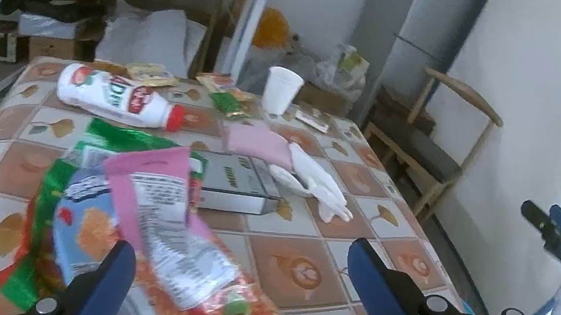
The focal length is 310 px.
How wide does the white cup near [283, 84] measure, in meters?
roughly 0.065m
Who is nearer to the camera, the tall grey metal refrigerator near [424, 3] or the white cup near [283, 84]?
the white cup
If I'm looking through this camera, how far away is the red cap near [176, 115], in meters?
roughly 0.423m
